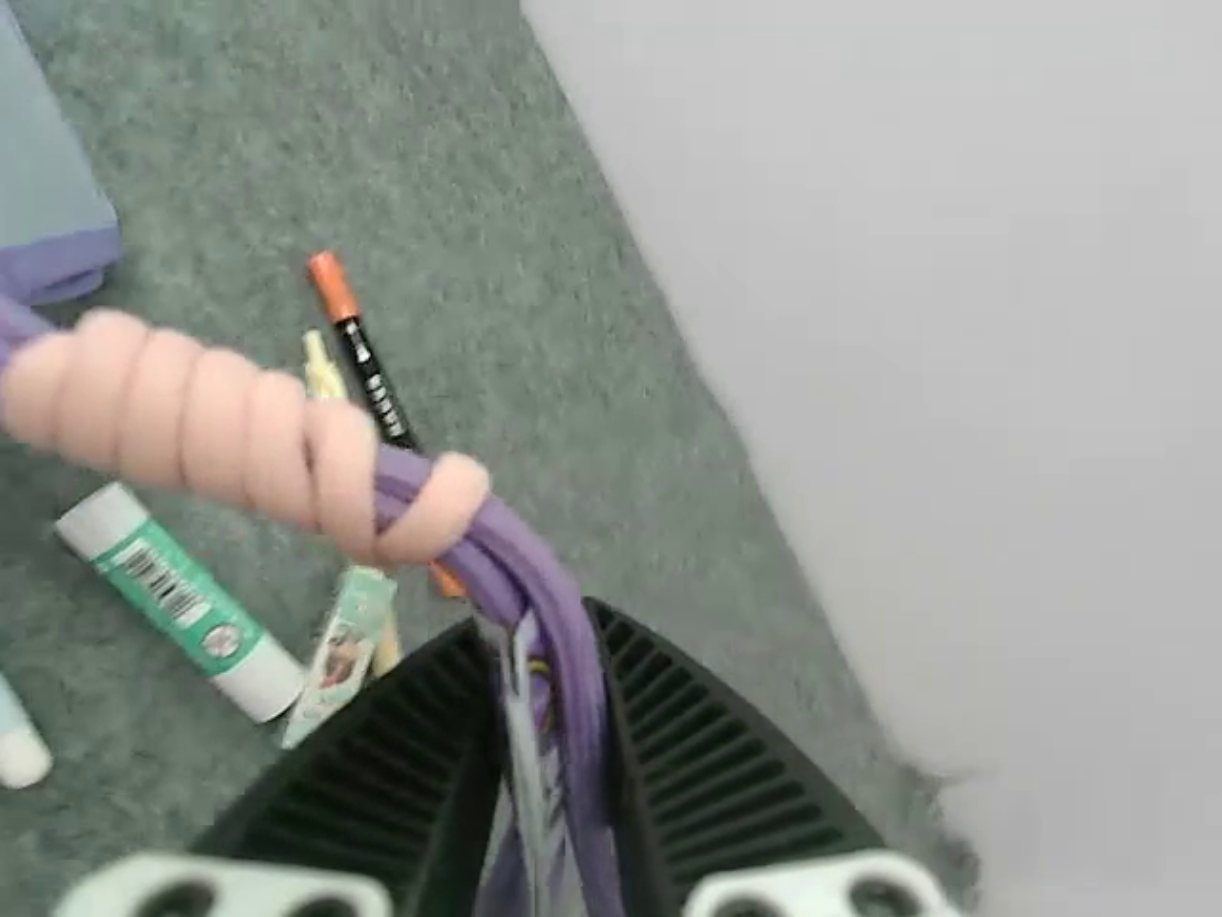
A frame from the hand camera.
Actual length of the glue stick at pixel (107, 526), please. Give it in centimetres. I'd say 8.3 centimetres.
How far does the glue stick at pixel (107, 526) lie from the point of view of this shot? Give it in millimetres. 235 millimetres from the camera.
